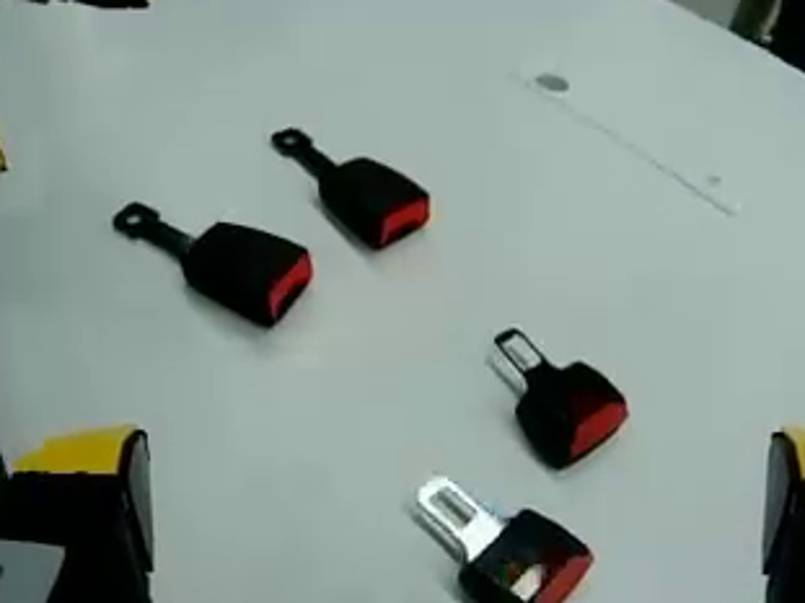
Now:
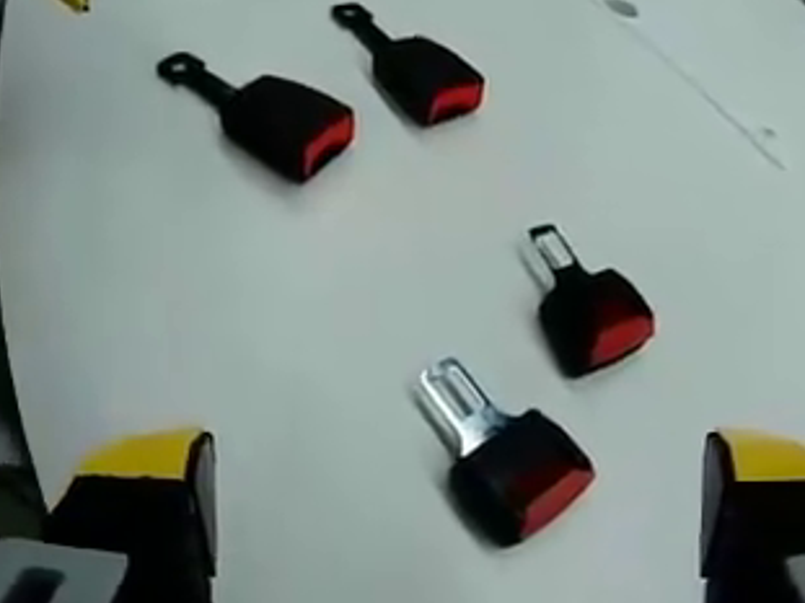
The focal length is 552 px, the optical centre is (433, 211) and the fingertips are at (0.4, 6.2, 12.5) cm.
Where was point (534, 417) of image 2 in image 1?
[528, 516]
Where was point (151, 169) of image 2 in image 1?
[124, 329]
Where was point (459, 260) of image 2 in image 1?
[432, 377]
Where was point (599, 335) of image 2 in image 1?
[576, 427]
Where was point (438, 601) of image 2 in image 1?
out of view
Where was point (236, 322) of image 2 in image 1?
[231, 471]
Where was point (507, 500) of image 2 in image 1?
[515, 594]
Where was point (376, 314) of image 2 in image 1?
[362, 442]
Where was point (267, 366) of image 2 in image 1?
[268, 507]
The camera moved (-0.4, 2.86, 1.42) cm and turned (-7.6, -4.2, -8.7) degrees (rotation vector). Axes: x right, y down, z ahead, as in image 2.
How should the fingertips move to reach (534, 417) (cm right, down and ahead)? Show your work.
Same point in image 1: (528, 516)
Lens distortion: too large to triangulate
Estimated depth ≈ 22.2 cm
Right of the camera ≈ 4.3 cm
Down from the camera ≈ 8.9 cm
From the fingertips = (right, down, depth) - fingertips = (4.3, 8.9, 22.2) - (0.4, 6.2, 12.5) = (3.9, 2.7, 9.7) cm
Is that point where the fingertips would close? no
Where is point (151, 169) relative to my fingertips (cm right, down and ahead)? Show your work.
Same point in image 1: (124, 329)
Lens distortion: too large to triangulate
Estimated depth ≈ 29.8 cm
Right of the camera ≈ -16.8 cm
Down from the camera ≈ -2.5 cm
From the fingertips = (right, down, depth) - fingertips = (-16.8, -2.5, 29.8) - (0.4, 6.2, 12.5) = (-17.2, -8.7, 17.3) cm
Is that point where the fingertips would close? no
